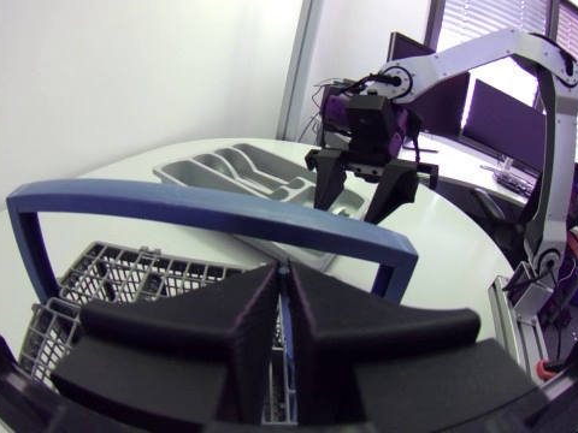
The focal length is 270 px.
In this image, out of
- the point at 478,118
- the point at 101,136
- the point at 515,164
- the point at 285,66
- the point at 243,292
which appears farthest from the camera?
the point at 515,164

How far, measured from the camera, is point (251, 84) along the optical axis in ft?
3.311

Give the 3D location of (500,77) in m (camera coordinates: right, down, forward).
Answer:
(1.813, -1.140, 1.575)

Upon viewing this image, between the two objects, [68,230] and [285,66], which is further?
[285,66]

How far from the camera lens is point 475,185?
1.020 metres

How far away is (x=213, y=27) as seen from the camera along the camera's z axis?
0.688 meters

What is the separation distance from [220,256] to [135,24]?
589 millimetres

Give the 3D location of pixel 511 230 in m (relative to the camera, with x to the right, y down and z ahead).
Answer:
(0.941, 0.080, 0.878)

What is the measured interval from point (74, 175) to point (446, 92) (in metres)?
1.635

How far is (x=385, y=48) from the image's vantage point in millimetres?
1742

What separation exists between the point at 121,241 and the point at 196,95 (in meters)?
0.594

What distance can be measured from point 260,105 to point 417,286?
1.017 m

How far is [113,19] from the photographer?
1.312 ft

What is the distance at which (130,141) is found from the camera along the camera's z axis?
625mm

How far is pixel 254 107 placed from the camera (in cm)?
110.2

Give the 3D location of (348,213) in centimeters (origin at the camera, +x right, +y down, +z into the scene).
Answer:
(12.5, -0.6, 56.2)

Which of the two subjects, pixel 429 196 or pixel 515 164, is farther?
pixel 515 164

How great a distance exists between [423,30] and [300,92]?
1588mm

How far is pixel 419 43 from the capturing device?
0.991m

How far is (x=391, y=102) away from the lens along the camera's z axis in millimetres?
314

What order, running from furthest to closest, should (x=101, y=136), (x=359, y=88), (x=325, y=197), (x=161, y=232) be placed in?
(x=101, y=136) > (x=161, y=232) > (x=359, y=88) > (x=325, y=197)

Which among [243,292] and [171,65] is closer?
[243,292]

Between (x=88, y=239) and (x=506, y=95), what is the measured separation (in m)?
1.991
